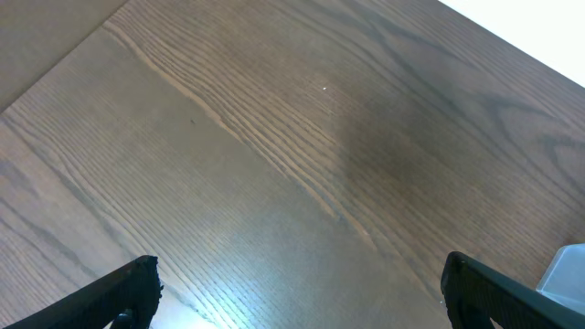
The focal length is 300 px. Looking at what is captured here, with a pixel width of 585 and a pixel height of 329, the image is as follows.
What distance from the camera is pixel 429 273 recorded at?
13.72 inches

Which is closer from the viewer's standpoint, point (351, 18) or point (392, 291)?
point (392, 291)

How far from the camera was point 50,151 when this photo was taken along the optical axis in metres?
0.391

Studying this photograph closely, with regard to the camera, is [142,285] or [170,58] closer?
[142,285]

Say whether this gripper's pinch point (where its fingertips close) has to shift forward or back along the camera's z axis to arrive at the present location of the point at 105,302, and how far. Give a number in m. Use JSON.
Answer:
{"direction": "back", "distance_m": 0.025}

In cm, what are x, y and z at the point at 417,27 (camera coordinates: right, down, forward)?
(18.0, -20.1, 43.2)

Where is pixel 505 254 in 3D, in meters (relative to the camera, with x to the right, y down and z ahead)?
(0.254, 0.108, 0.353)

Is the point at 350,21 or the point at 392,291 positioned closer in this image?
the point at 392,291

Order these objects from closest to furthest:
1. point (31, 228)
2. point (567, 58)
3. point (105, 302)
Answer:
point (105, 302) → point (31, 228) → point (567, 58)

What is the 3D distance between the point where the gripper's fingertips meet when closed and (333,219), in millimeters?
277

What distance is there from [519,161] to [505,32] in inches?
7.60

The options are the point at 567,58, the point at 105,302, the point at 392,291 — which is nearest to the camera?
the point at 105,302

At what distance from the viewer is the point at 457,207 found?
36.7 cm

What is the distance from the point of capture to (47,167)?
0.385 meters

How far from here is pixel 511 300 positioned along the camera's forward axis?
6.5 centimetres

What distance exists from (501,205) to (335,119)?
0.234 m

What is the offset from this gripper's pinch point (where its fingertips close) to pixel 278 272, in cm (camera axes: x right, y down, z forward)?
(-1.8, 9.4, 25.6)

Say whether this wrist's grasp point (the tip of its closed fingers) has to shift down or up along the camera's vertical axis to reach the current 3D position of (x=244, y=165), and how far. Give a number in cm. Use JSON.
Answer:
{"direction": "up", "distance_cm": 3.2}

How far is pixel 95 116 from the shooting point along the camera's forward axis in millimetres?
403

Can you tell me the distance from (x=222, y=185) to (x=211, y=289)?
0.404ft

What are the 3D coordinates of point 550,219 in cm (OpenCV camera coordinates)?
(31.6, 6.8, 36.2)

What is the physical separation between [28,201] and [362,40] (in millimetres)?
495

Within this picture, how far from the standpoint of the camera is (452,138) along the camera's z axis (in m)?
0.390

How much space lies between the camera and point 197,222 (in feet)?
1.202

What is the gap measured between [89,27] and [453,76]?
53.7 centimetres

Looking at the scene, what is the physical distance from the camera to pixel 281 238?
0.360 metres

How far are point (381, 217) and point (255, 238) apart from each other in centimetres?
15.6
